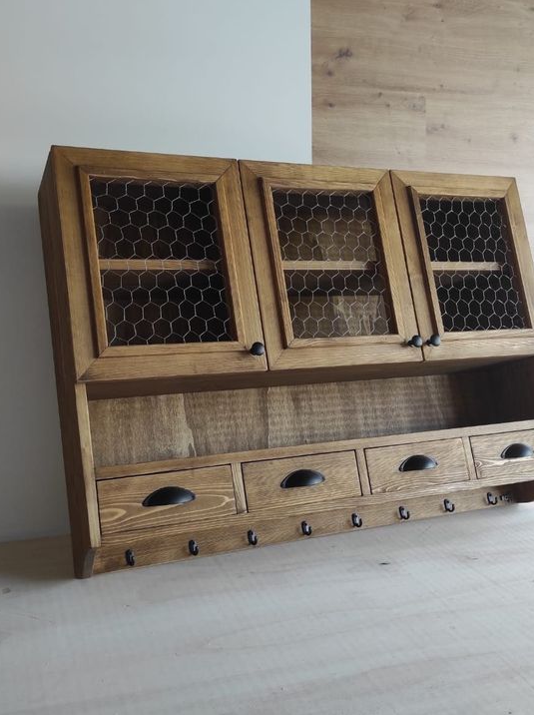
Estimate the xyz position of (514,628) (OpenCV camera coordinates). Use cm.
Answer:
(38, 41, 110)

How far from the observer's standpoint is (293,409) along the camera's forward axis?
1658mm

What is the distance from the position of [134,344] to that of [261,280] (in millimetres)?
283

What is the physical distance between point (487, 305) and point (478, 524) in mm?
497

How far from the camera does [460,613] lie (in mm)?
1159

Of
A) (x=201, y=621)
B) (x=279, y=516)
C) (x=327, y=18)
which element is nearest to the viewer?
(x=201, y=621)

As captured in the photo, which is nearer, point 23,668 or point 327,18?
point 23,668

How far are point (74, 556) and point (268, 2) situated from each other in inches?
57.0

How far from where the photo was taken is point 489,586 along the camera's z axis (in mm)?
1266

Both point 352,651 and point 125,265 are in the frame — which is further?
point 125,265

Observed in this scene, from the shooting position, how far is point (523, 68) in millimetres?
2308

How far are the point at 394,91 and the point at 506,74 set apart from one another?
0.43m

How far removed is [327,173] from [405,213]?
0.20 m

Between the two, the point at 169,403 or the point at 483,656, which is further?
the point at 169,403

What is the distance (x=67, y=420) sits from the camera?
1373 millimetres

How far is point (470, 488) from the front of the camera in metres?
1.57

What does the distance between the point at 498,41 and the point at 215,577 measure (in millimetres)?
1853

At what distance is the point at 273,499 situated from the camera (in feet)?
4.52

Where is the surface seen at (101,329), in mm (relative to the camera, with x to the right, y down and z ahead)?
(-296, -51, 1296)

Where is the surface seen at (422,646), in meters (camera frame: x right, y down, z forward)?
(0.23, 0.42, 1.05)

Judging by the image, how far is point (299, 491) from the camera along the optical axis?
1.40 meters

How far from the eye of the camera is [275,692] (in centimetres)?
94

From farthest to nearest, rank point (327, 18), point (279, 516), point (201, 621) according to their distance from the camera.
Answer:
point (327, 18) → point (279, 516) → point (201, 621)
